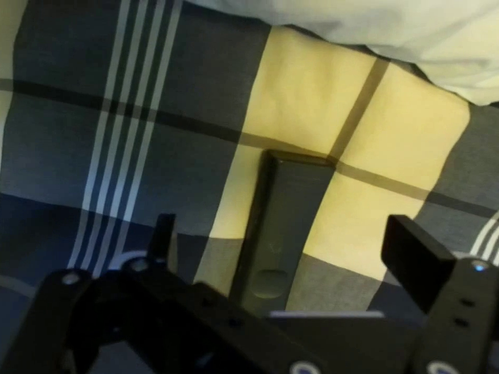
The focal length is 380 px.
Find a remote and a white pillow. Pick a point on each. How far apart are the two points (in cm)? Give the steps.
Remote: pixel (286, 209), depth ≈ 28.4 cm
White pillow: pixel (444, 47), depth ≈ 21.9 cm
Gap in the image plane ≈ 12.2 cm
Depth gap = 28.4 - 21.9 = 6.5 cm
Total distance = √(gap in the image plane² + depth gap²) = √(12.2² + 6.5²) = 13.8 cm
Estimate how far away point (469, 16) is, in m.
0.200
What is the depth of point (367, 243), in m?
0.309
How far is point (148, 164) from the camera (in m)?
0.276
